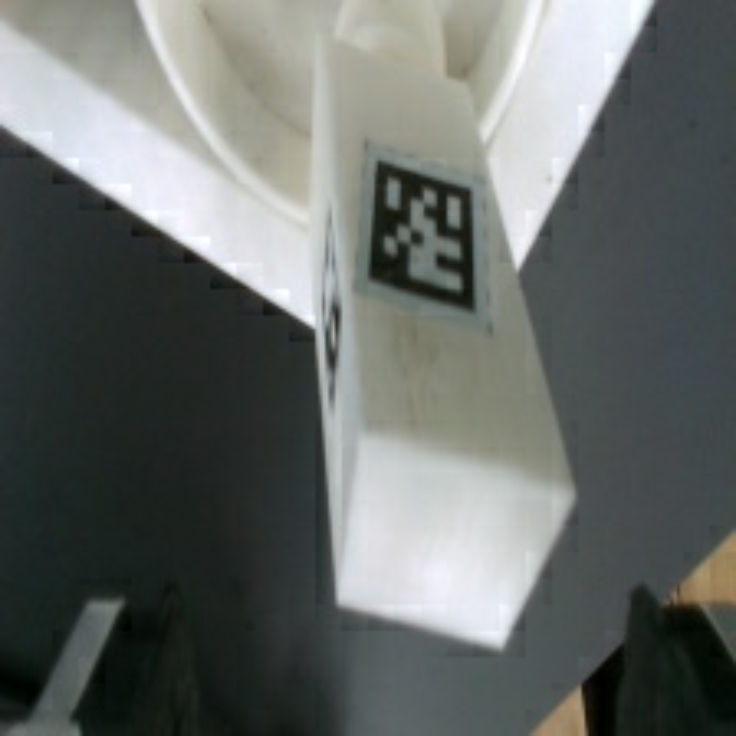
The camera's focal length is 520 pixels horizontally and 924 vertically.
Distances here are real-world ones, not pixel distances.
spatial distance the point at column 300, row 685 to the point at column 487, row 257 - 29 cm
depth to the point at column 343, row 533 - 9 cm
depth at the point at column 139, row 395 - 24 cm
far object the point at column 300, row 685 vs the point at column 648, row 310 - the point at column 300, row 685
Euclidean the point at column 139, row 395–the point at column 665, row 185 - 22 cm
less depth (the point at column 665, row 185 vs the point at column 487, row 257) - the point at column 487, row 257
